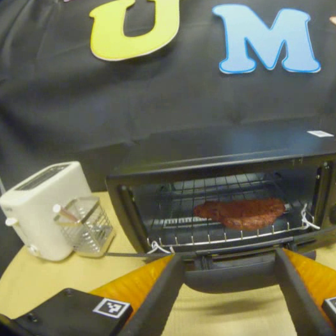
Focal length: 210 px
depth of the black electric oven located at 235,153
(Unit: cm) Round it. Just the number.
25
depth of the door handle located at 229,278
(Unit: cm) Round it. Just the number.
14
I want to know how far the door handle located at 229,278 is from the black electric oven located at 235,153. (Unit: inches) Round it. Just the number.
7
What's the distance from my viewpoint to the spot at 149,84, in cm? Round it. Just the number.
57
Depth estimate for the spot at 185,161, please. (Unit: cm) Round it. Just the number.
25
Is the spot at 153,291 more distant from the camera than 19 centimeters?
Nope
